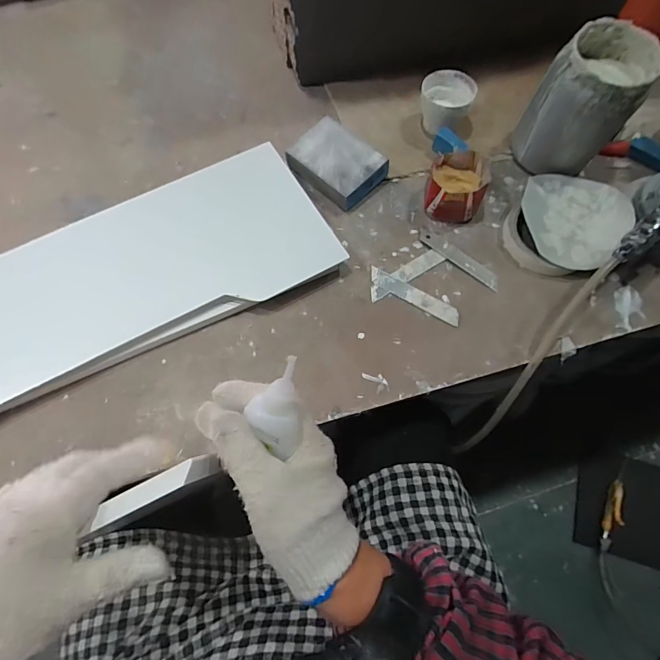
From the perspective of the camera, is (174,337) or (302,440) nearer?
(302,440)

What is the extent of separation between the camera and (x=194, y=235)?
1.443 ft

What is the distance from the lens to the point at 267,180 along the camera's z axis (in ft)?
1.45

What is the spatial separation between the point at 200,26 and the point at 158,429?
1.864 ft

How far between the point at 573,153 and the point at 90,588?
558 millimetres

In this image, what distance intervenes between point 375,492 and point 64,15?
0.79m

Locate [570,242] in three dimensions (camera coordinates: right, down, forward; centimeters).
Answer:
(25.2, -9.2, 42.3)

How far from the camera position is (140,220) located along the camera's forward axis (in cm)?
43.0

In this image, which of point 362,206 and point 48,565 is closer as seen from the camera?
point 48,565

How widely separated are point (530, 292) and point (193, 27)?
58.5cm

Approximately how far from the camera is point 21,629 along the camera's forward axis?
0.20 meters

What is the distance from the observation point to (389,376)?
0.38m

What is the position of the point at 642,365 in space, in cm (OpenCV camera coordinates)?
(61.7, 7.1, 80.1)

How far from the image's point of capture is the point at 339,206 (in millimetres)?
459

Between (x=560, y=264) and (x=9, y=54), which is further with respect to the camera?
(x=9, y=54)

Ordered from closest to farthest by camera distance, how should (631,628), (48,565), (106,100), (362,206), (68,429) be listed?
(48,565)
(68,429)
(362,206)
(106,100)
(631,628)

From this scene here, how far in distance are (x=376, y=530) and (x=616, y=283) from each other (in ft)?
1.16

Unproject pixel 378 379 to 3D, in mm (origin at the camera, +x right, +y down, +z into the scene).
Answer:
(45, 46, 383)

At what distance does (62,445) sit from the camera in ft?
1.18

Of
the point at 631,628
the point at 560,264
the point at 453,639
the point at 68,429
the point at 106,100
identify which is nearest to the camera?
the point at 453,639

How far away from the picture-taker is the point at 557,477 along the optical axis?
110.9 cm

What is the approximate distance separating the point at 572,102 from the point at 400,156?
17.7 centimetres

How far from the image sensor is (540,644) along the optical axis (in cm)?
26.3
